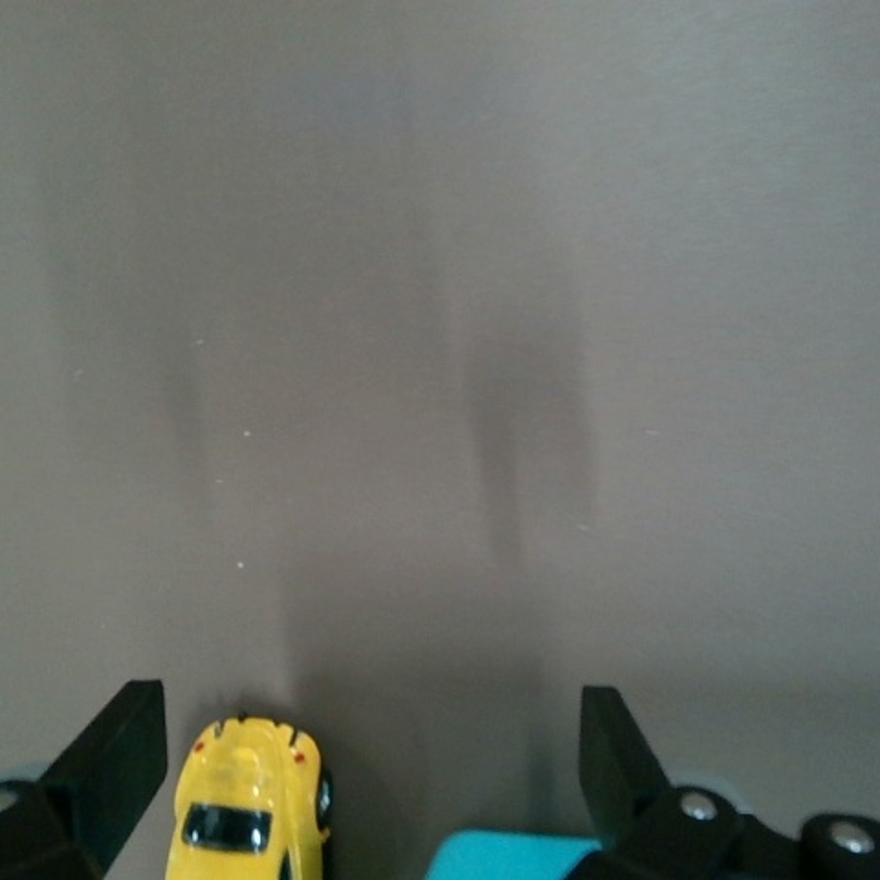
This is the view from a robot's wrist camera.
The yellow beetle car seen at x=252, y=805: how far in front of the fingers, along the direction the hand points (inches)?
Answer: 1.4 in
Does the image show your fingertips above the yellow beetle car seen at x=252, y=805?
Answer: Yep
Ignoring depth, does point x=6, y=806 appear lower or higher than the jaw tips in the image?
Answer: Lower
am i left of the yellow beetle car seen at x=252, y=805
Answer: Nope
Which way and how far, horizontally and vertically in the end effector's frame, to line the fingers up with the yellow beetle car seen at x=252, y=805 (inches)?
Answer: Left 1.5 in, then down 1.9 in
